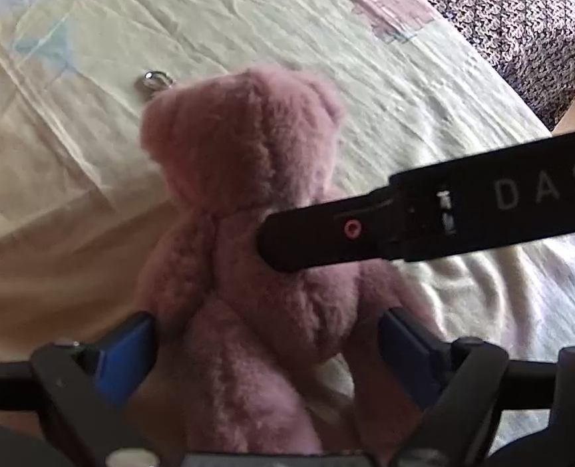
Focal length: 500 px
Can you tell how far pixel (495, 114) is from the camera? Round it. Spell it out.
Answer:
Twenty-nine centimetres.
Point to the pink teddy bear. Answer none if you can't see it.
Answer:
(253, 167)
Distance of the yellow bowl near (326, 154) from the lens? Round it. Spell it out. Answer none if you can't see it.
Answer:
none
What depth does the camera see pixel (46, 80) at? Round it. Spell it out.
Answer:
Twenty-one centimetres.
